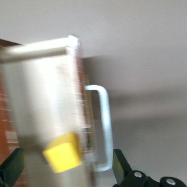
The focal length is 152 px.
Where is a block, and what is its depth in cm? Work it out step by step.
Pixel: (63, 152)
Endpoints: (56, 137), (70, 169)
Span in the image = √((70 − 56)² + (169 − 137)²) = 35 px
Actual span ≈ 6.4 cm
Distance from the camera = focal length × actual span / span in the image = 152 × 6.4 / 35 = 27.8 cm
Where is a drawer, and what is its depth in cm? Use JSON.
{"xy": [42, 97], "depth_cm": 29.6}
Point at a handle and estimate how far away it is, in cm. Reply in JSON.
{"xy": [104, 116], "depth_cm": 41.8}
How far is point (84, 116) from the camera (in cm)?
24.1
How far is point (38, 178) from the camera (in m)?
0.297
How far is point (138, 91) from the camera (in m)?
0.391
